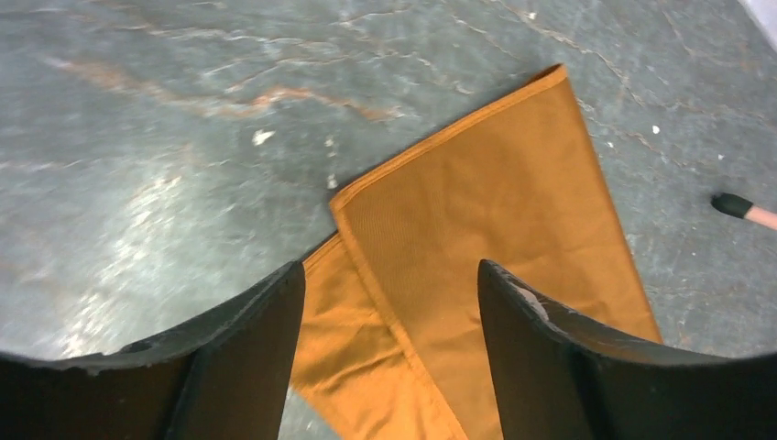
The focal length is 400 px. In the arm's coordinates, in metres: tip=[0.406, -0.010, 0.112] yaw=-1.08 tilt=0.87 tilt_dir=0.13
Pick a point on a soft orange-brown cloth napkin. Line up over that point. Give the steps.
Soft orange-brown cloth napkin: pixel (492, 192)
Going straight down, the gripper lands at: (327, 239)
Error right in the image ≈ 0.117 m
Error up in the image ≈ 0.027 m
Image right, in the arm's axes = (cos(yaw), sin(yaw)) = (cos(-1.08), sin(-1.08)) = (0.471, -0.882)
Image up, in the arm's axes = (-sin(yaw), cos(yaw)) = (0.882, 0.471)
Move = error right × image right + error up × image up = 0.117 × (0.471, -0.882) + 0.027 × (0.882, 0.471) = (0.079, -0.090) m
Target = tip + move = (0.406, -0.010) + (0.079, -0.090) = (0.485, -0.100) m
Length of the move = √(0.079² + (-0.090)²) = 0.120 m
Lined up already (within 0.02 m)? 0.120 ≥ 0.02, so no
